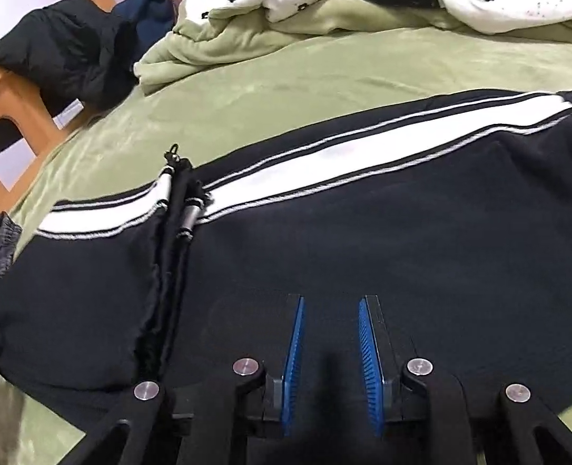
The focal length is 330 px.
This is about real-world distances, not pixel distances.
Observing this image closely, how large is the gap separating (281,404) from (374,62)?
46.5 centimetres

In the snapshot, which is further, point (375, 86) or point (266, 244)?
point (375, 86)

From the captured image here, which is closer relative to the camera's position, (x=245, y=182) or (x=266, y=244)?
(x=266, y=244)

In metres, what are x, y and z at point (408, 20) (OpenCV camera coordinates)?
(0.216, -0.396, 0.481)

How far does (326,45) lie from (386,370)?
1.918 ft

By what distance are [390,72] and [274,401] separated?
419mm

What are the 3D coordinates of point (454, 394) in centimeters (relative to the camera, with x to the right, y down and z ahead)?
(3.9, 3.9, 6.3)

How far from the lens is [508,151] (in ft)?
0.61

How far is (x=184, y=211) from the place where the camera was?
10.55 inches

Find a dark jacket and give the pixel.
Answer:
(62, 48)

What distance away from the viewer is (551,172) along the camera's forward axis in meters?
0.16

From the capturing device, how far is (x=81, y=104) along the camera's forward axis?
0.85 meters

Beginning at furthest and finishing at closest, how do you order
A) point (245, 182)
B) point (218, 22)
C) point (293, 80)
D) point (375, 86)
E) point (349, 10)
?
1. point (218, 22)
2. point (349, 10)
3. point (293, 80)
4. point (375, 86)
5. point (245, 182)

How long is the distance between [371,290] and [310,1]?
0.59 m

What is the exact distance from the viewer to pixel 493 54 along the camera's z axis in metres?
0.35

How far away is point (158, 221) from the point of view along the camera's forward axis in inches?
9.78

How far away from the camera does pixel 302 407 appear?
151 millimetres

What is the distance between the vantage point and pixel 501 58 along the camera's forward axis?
1.099ft
